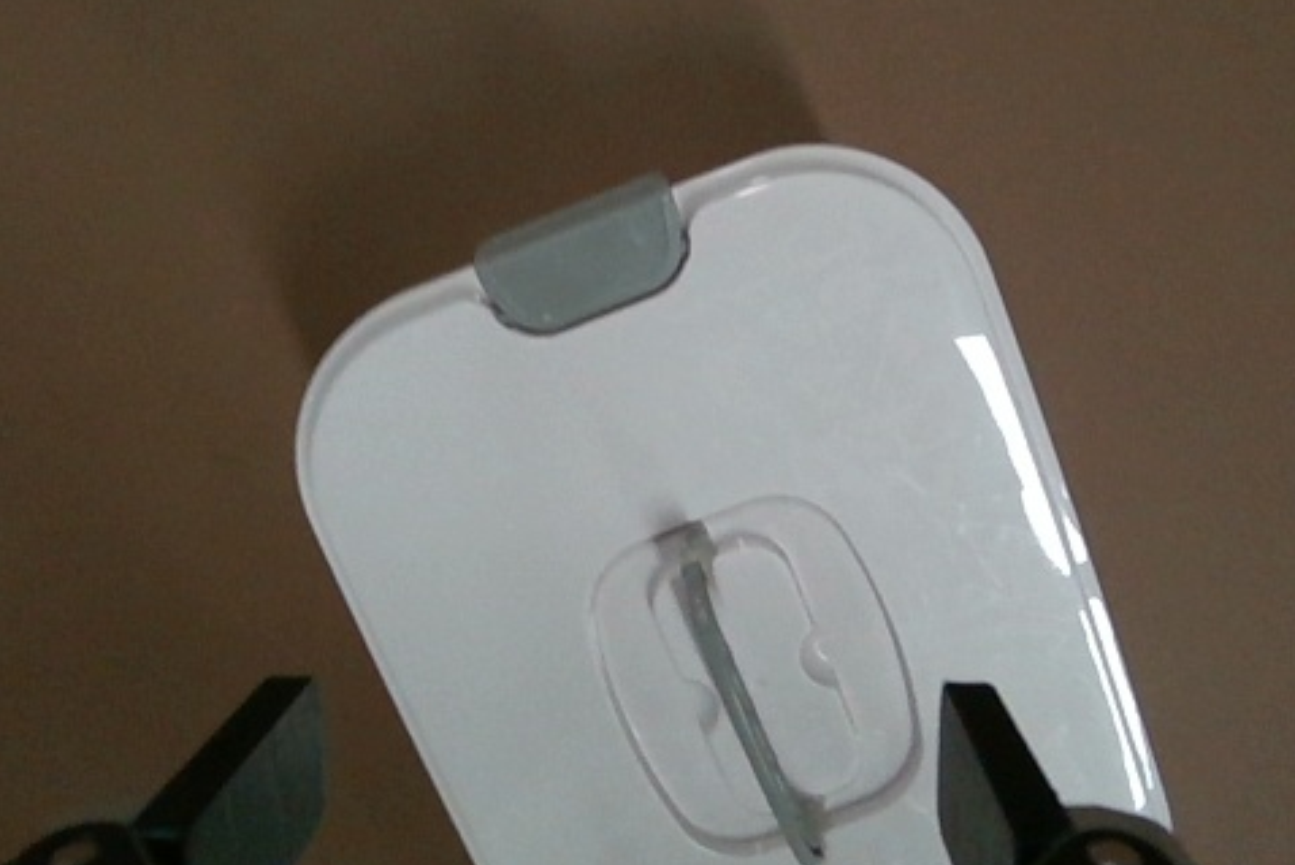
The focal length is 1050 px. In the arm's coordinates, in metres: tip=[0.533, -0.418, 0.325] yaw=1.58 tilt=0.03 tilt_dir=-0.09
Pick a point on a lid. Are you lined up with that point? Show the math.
Lid: at (681, 486)
Going straight down, the gripper lands at: (669, 480)
Offset right in the picture ≈ 0.004 m
Offset up in the picture ≈ -0.003 m
Picture right, in the arm's axes = (cos(yaw), sin(yaw)) = (cos(1.58), sin(1.58)) = (-0.009, 1.000)
Picture up, in the arm's axes = (-sin(yaw), cos(yaw)) = (-1.000, -0.009)
Move = offset right · picture right + offset up · picture up = 0.004 · (-0.009, 1.000) + (-0.003) · (-1.000, -0.009) = (0.003, 0.004) m
New position = tip + move = (0.533, -0.418) + (0.003, 0.004) = (0.536, -0.414) m
Distance to move = √(0.003² + 0.004²) = 0.005 m
Lined up (within 0.02 m)? 0.005 < 0.02, so yes
